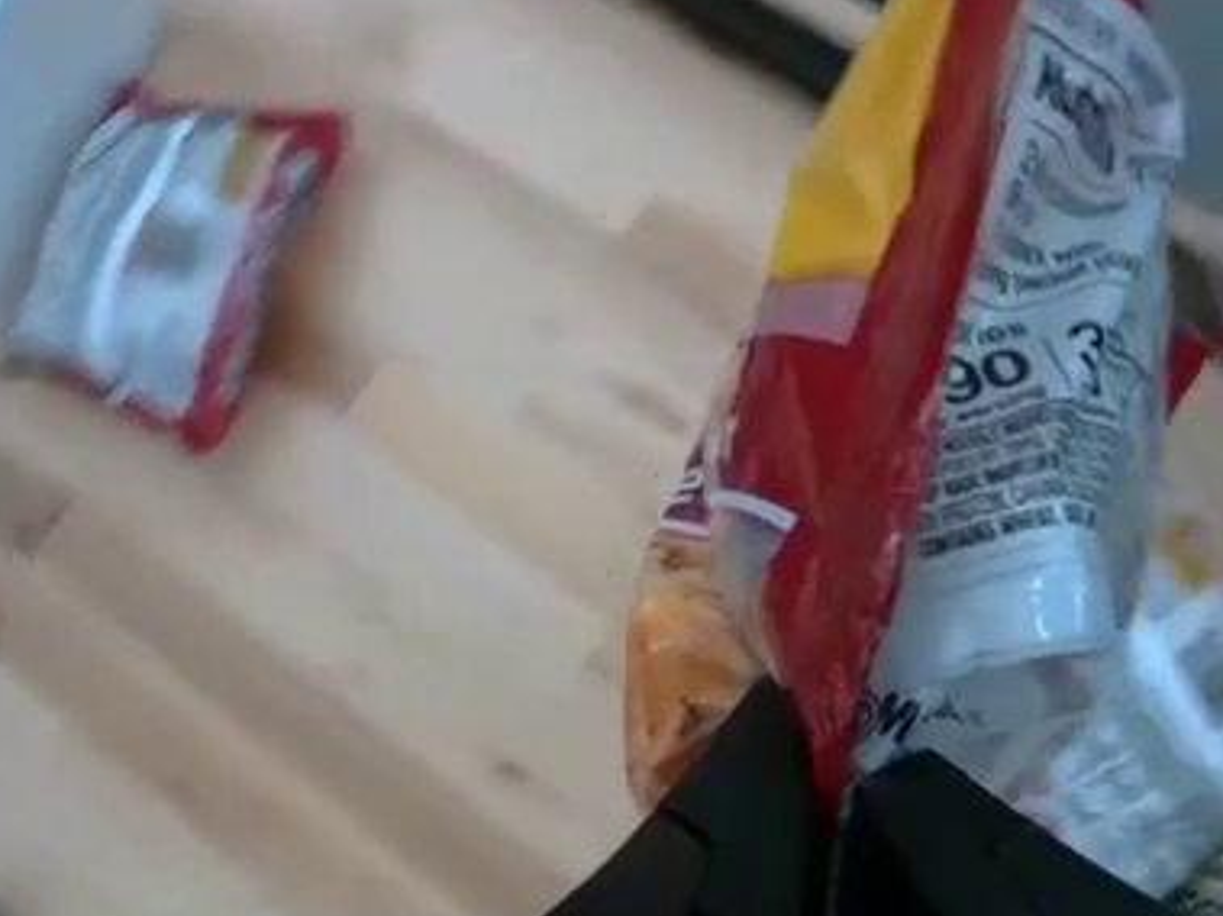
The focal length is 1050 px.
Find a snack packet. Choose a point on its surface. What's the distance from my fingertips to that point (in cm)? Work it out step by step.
Where the fingertips would meet: pixel (812, 726), depth ≈ 10.9 cm
Snack packet: pixel (198, 175), depth ≈ 42.9 cm
Ahead = object depth - fingertip depth = 42.9 - 10.9 = 32.0 cm
Right of the fingertips ≈ -22.1 cm
Down from the fingertips ≈ -17.2 cm
Straight-line distance = sqrt(ahead^2 + right^2 + down^2) = sqrt(32.0^2 + (-22.1)^2 + (-17.2)^2) = 42.5 cm
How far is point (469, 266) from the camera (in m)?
0.452
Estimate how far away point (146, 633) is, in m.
0.452
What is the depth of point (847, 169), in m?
0.100
